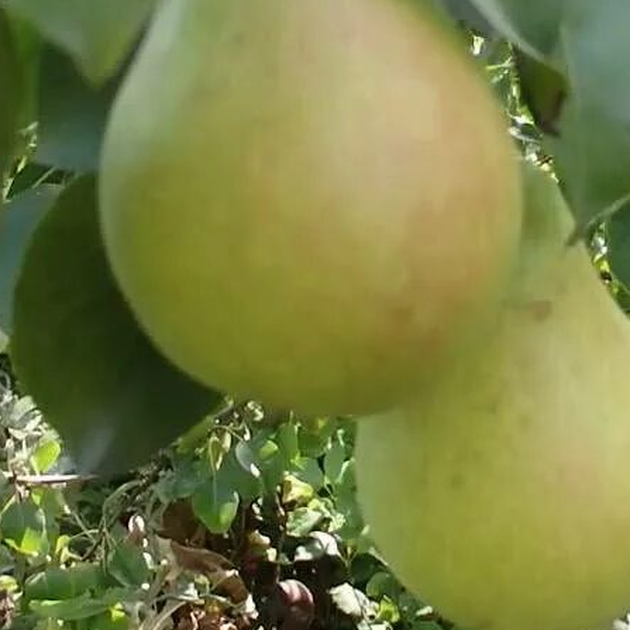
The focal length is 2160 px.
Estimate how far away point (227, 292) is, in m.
0.36
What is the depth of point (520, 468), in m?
0.42
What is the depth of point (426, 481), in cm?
42.8
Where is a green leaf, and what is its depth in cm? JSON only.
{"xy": [612, 65], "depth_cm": 40.1}
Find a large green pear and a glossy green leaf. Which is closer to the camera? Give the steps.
Large green pear: pixel (305, 151), depth ≈ 35.3 cm
Glossy green leaf: pixel (92, 348), depth ≈ 43.2 cm
Depths: 35.3 < 43.2
Closer to the camera: large green pear
